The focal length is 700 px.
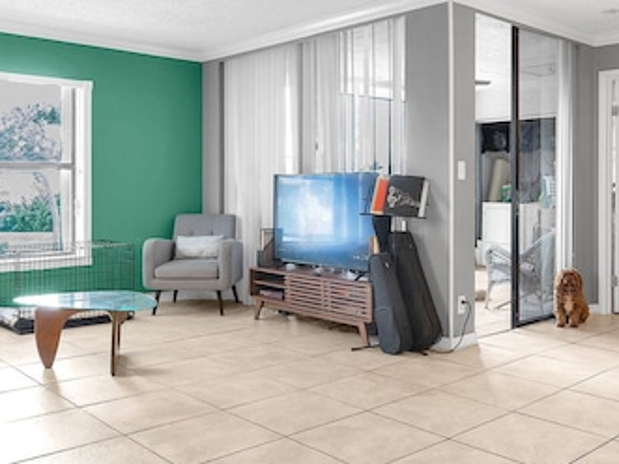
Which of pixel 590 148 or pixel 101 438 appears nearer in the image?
pixel 101 438

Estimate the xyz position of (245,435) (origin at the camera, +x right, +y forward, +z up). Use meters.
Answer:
(-0.29, 3.23, -0.93)

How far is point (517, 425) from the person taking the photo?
3.28 metres

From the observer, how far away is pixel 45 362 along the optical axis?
175 inches

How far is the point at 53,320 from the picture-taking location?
4372mm

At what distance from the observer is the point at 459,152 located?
15.9ft

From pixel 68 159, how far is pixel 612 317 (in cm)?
513

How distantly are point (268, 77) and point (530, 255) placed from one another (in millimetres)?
2875

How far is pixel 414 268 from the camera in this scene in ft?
15.9

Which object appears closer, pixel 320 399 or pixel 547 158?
pixel 320 399

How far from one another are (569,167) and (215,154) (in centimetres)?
346

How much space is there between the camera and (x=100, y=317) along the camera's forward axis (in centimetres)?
618

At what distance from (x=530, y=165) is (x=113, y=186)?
381 cm

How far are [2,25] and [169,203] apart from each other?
7.14 feet

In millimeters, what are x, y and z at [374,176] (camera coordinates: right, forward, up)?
(504, 5275, 423)

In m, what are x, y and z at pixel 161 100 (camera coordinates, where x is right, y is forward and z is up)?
(-1.46, 6.98, 1.31)

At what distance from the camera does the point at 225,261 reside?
6288 mm

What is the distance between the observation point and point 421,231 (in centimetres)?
500

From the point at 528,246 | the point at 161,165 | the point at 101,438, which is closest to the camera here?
the point at 101,438

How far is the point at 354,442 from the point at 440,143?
2.42 m

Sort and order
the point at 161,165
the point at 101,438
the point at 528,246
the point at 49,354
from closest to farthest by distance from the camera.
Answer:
1. the point at 101,438
2. the point at 49,354
3. the point at 528,246
4. the point at 161,165

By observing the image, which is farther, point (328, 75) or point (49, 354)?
point (328, 75)

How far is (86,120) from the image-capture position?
21.3ft
